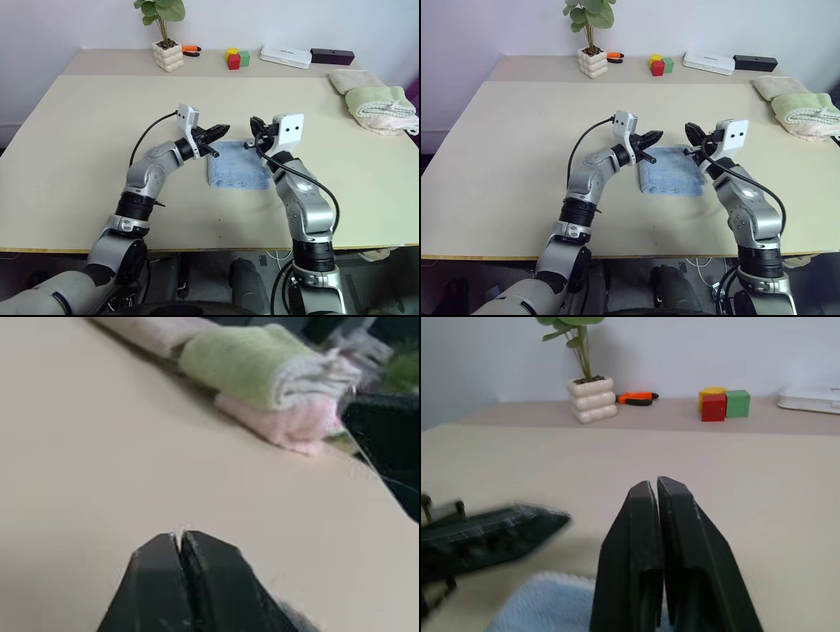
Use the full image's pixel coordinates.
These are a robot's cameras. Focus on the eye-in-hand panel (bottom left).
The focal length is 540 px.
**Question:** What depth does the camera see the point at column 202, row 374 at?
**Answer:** 52.9 centimeters

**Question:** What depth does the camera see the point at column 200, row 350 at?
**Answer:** 53.2 centimeters

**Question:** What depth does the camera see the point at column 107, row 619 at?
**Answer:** 7.2 centimeters

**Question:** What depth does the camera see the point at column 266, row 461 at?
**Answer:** 48.1 centimeters

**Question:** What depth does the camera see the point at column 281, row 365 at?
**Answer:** 49.8 centimeters

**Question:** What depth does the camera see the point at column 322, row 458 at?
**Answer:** 58.4 centimeters

